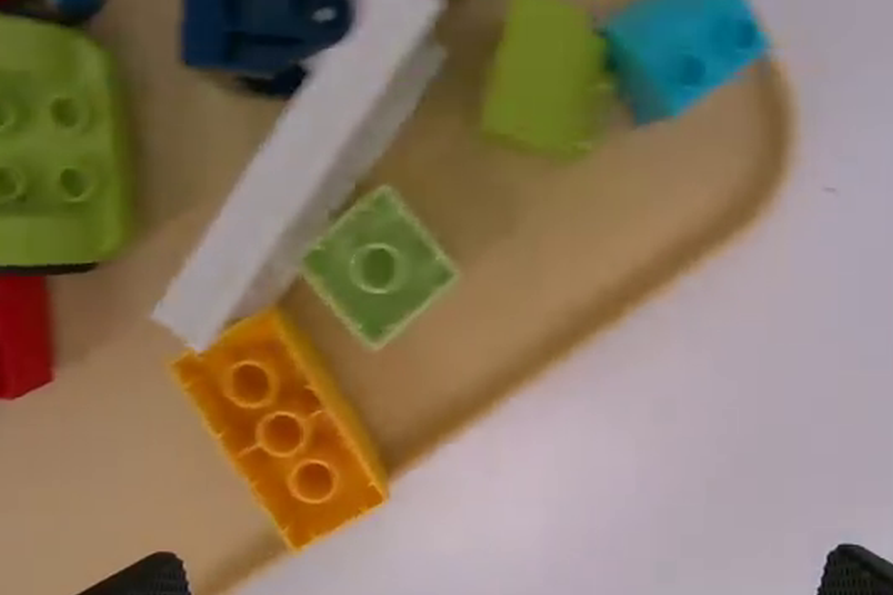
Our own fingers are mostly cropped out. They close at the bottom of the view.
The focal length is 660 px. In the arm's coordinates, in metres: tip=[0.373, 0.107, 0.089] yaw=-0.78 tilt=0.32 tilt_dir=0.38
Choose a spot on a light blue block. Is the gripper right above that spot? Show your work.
Light blue block: at (665, 29)
Going straight down, the gripper lands at: (458, 402)
Error right in the image ≈ 0.054 m
Error up in the image ≈ 0.104 m
Image right, in the arm's axes = (cos(yaw), sin(yaw)) = (cos(-0.78), sin(-0.78)) = (0.711, -0.703)
Image up, in the arm's axes = (-sin(yaw), cos(yaw)) = (0.703, 0.711)
Move = error right · image right + error up · image up = 0.054 · (0.711, -0.703) + 0.104 · (0.703, 0.711) = (0.112, 0.036) m
Target = tip + move = (0.373, 0.107) + (0.112, 0.036) = (0.485, 0.143) m
Distance to move = √(0.112² + 0.036²) = 0.118 m
Lined up (within 0.02 m)? 0.118 ≥ 0.02, so no
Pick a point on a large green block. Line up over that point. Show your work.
Large green block: at (37, 232)
Going straight down, the gripper lands at: (458, 402)
Error right in the image ≈ -0.104 m
Error up in the image ≈ 0.054 m
Image right, in the arm's axes = (cos(yaw), sin(yaw)) = (cos(-0.78), sin(-0.78)) = (0.711, -0.703)
Image up, in the arm's axes = (-sin(yaw), cos(yaw)) = (0.703, 0.711)
Move = error right · image right + error up · image up = -0.104 · (0.711, -0.703) + 0.054 · (0.703, 0.711) = (-0.036, 0.112) m
Target = tip + move = (0.373, 0.107) + (-0.036, 0.112) = (0.337, 0.219) m
Distance to move = √((-0.036)² + 0.112²) = 0.118 m
Lined up before the move (within 0.02 m)? 0.118 ≥ 0.02, so no
